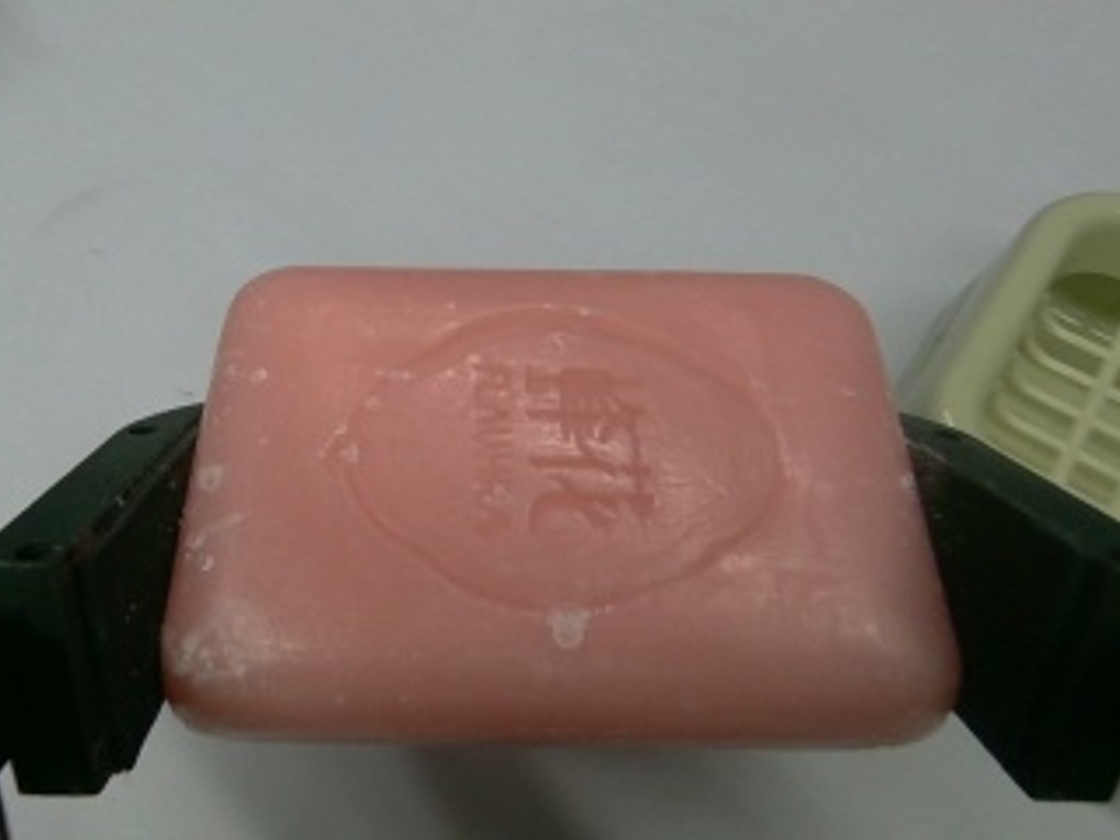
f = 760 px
Question: To move the pale green soap dish seen at (x=1065, y=358) onto the spot where the soap bar seen at (x=554, y=530) is, which way and how far in camera left/right, up/down and forward/back? Answer in cm. Positive means left and up and forward.
Answer: +10.6, -2.2, -7.3

Question: Does the soap bar stay within the width that fits between gripper fingers opened to 6 cm?
Answer: Yep.

